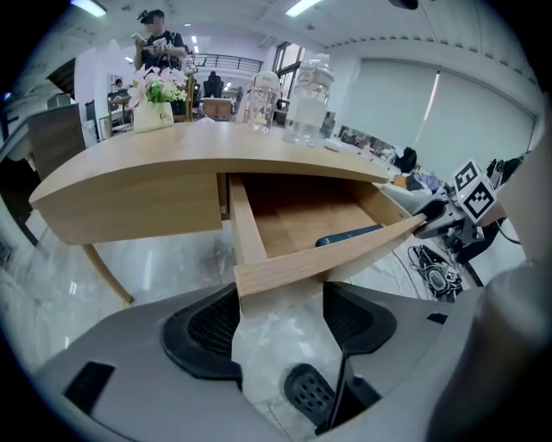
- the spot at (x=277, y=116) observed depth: 3362 millimetres
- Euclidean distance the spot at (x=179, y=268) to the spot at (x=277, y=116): 4490 millimetres
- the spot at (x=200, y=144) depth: 142 millimetres
